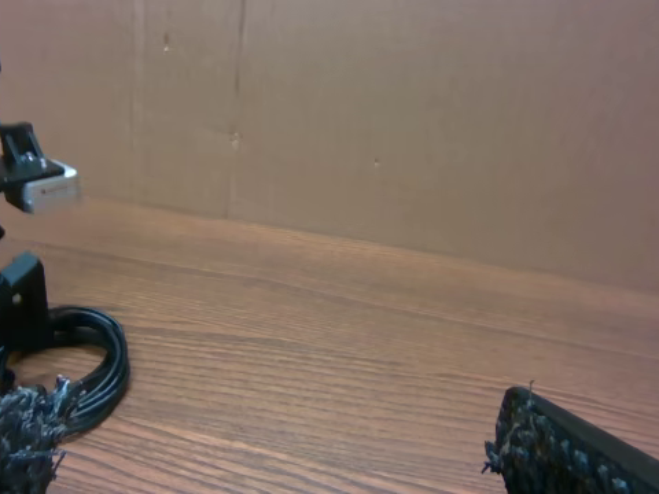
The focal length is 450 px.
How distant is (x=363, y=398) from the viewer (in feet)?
1.177

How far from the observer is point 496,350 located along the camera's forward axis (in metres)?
0.451

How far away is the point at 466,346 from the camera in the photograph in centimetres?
44.9

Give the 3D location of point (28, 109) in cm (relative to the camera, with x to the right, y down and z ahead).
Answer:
(-43.4, -20.0, 59.6)

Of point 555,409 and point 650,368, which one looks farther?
point 650,368

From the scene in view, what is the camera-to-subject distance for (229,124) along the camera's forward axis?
0.589m

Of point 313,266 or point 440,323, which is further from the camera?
point 313,266

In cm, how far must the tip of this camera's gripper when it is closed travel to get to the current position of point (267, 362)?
29.3

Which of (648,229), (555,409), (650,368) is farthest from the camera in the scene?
(648,229)

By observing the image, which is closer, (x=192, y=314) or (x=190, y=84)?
(x=192, y=314)

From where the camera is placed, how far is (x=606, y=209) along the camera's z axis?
604mm

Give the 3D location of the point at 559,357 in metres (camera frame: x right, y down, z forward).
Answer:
(0.222, 0.108, 0.457)

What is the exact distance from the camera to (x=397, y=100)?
56.5 cm

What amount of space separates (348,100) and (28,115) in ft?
1.509

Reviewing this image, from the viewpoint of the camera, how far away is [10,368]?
31.3 cm

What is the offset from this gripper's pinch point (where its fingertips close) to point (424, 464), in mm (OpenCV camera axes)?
(75, 115, 218)

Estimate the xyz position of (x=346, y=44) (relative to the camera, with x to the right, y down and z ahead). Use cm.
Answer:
(2.0, -24.6, 54.3)

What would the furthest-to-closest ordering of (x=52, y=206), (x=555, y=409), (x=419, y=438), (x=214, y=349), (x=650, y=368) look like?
1. (x=650, y=368)
2. (x=214, y=349)
3. (x=419, y=438)
4. (x=52, y=206)
5. (x=555, y=409)

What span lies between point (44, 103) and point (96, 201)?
154mm

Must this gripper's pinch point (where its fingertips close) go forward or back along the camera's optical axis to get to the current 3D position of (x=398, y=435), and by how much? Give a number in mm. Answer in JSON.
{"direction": "forward", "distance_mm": 236}

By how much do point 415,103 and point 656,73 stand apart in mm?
264

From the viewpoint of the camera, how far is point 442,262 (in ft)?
2.009

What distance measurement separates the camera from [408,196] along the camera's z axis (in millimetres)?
612

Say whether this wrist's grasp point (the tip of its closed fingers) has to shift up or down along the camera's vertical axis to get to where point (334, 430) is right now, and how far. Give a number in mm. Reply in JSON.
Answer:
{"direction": "down", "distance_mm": 98}

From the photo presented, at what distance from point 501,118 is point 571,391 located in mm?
323

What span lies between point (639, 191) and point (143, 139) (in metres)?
0.651

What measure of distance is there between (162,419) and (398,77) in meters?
0.460
